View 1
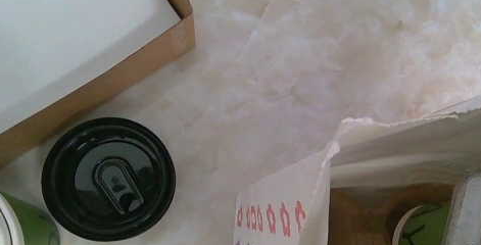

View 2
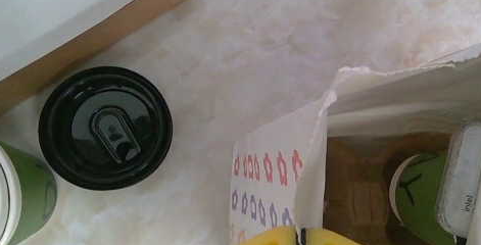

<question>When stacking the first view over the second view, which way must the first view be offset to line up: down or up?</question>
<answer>up</answer>
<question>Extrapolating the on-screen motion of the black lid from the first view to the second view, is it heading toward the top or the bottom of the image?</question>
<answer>the top</answer>
